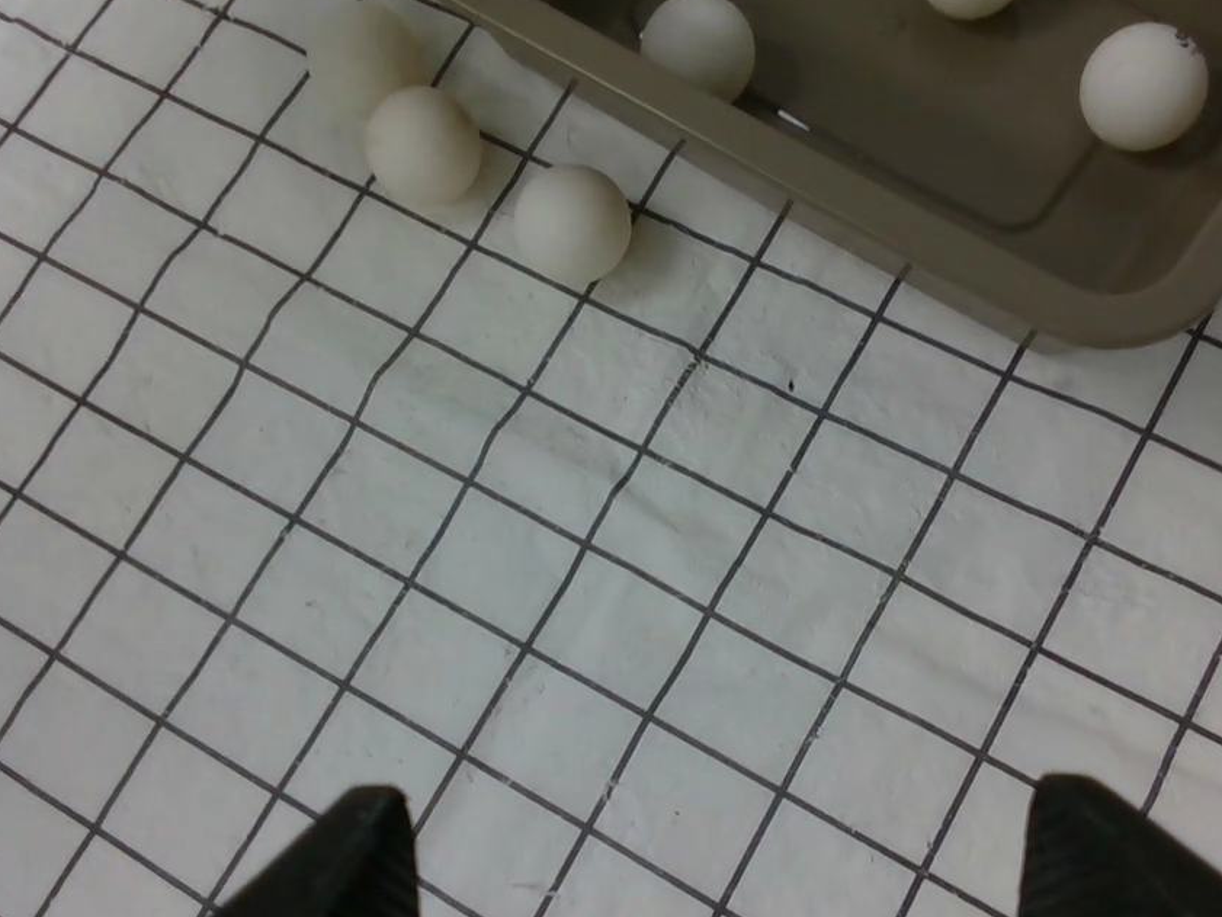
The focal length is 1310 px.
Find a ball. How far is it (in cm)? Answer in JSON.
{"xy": [1142, 74], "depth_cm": 43.0}
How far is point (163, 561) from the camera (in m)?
0.45
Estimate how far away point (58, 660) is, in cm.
44.8
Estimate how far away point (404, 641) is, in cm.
43.6
